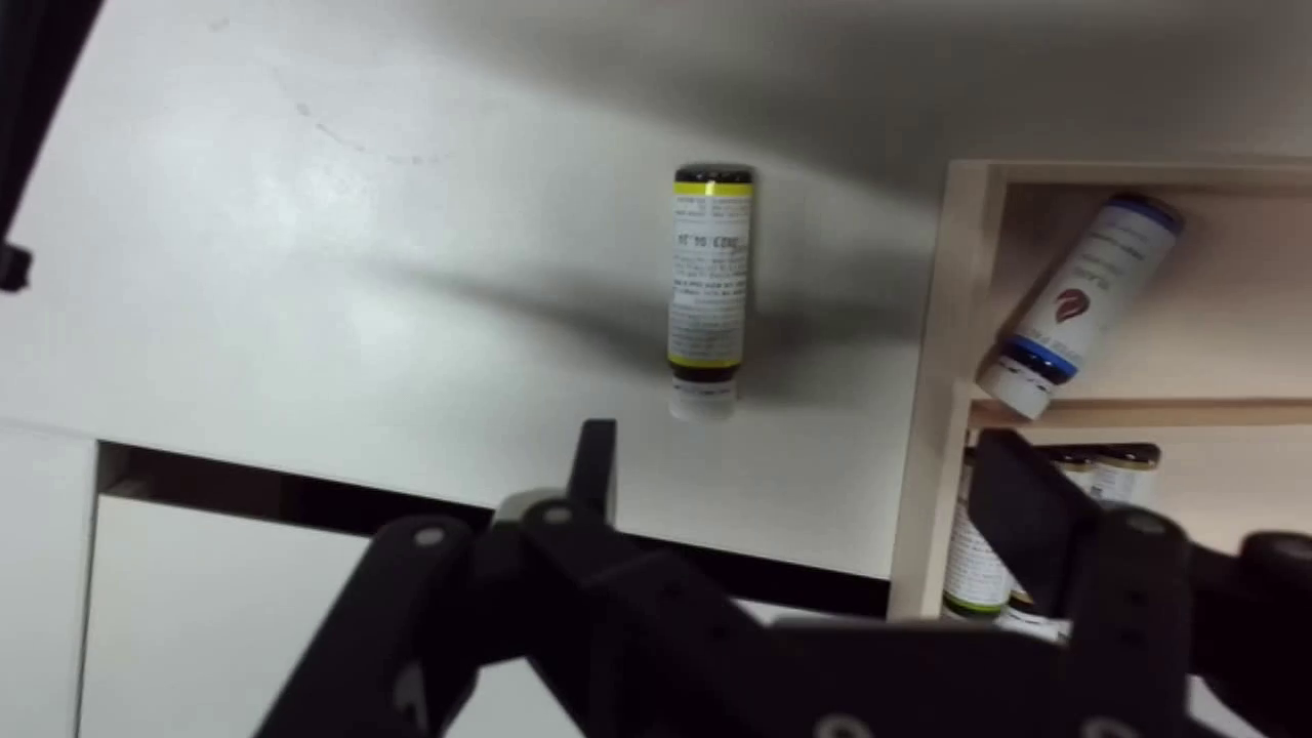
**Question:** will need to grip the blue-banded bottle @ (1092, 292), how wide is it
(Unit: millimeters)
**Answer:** Roughly 25 millimeters.

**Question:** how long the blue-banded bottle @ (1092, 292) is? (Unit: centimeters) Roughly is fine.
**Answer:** Roughly 8 centimeters.

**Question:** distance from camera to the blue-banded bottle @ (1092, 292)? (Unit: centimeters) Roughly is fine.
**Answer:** Roughly 24 centimeters.

